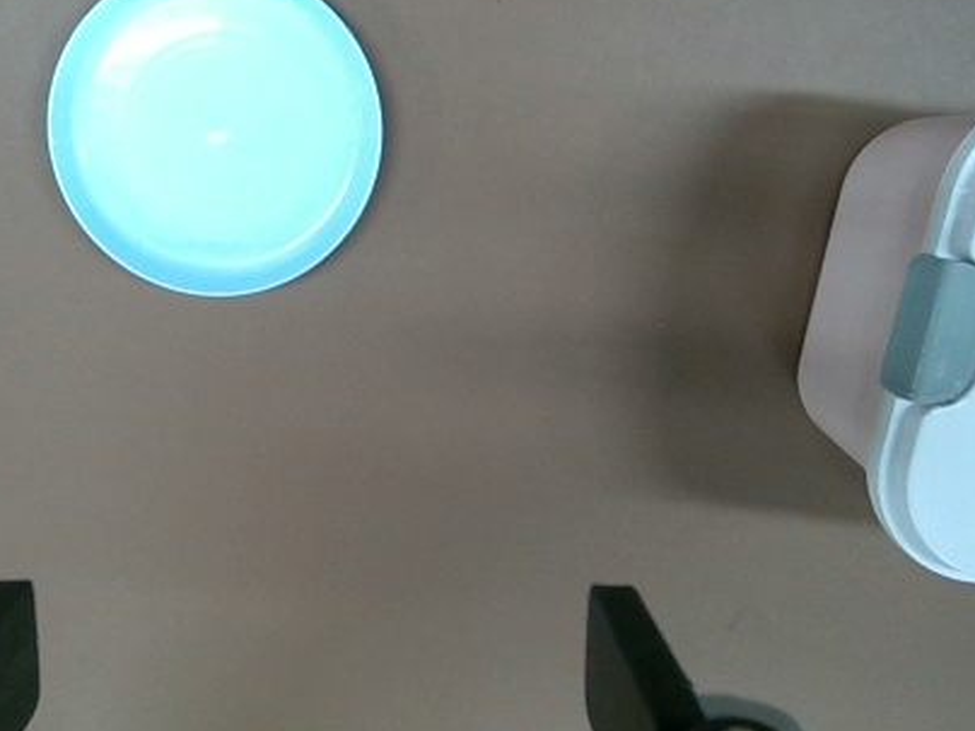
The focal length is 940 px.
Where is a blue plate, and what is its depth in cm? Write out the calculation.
Location: (213, 121)
Edge pixels: (49, 127), (382, 127)
Size in pixels = 382 - 49 = 333 px
Real size ~ 18.5 cm
Depth = focal length * real size / size in pixels = 940 * 18.5 / 333 = 52.2 cm
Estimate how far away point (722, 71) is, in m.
0.535
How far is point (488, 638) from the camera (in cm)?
60.9
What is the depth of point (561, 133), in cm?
54.1
